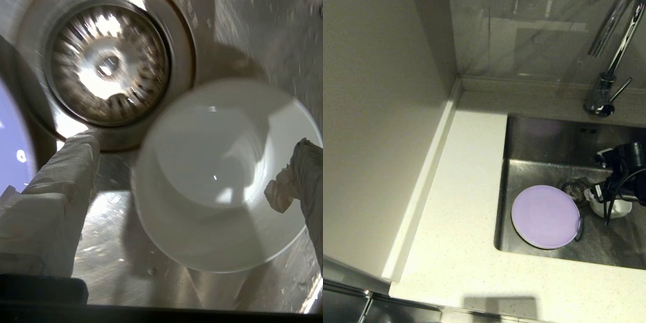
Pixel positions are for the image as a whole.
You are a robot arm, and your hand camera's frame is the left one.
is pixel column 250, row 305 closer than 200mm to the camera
no
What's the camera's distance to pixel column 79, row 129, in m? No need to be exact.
Looks like 0.20m.
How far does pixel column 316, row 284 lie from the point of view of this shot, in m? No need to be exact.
That's 0.26m.
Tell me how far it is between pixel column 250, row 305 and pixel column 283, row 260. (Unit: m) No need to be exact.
I get 0.05m.
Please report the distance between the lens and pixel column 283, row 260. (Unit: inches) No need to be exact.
10in or so.
